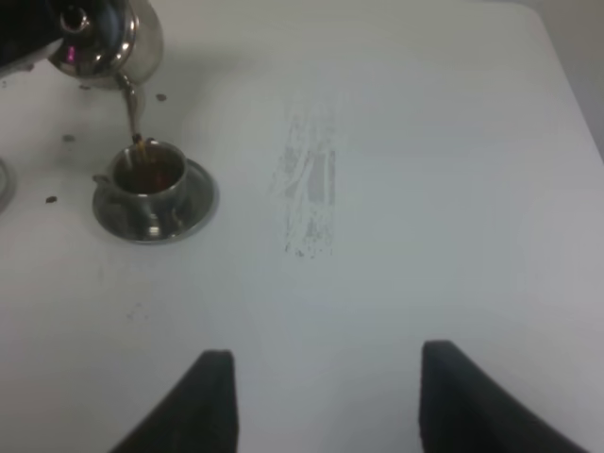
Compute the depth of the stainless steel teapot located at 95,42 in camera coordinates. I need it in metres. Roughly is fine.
0.36 metres.
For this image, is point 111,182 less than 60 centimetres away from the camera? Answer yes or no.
Yes.
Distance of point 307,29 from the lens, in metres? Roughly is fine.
0.65 metres.
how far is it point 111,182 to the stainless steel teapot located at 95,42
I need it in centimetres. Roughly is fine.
11 centimetres.
